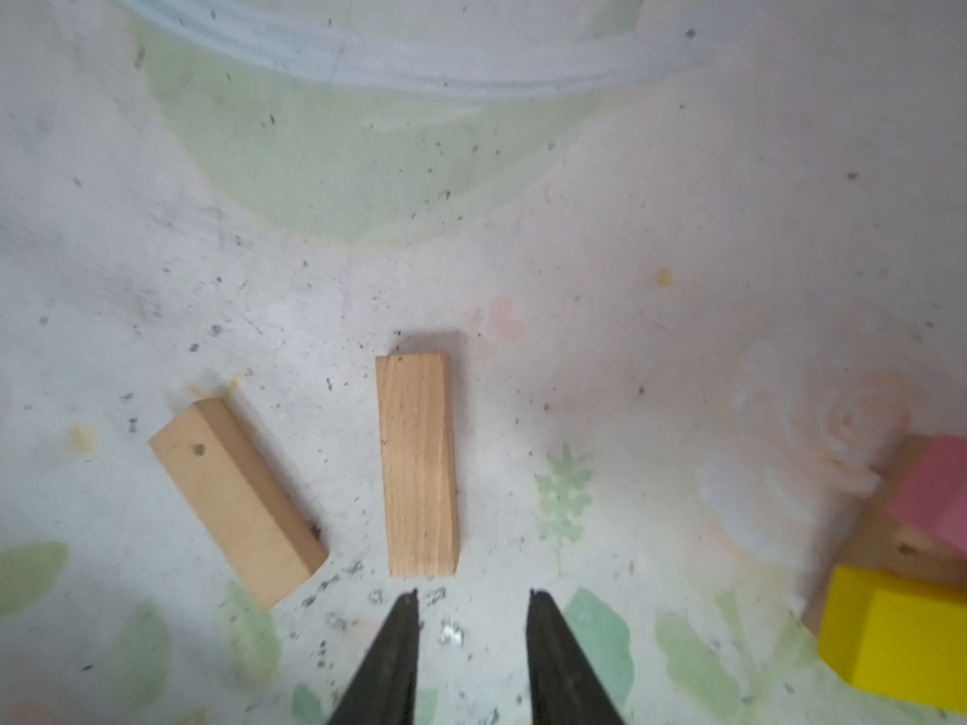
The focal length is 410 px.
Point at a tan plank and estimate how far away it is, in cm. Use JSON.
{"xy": [228, 484], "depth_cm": 15.1}
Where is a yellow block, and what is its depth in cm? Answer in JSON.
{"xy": [901, 655], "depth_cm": 12.1}
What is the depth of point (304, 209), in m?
0.157
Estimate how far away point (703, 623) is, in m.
0.154
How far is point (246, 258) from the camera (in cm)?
16.0
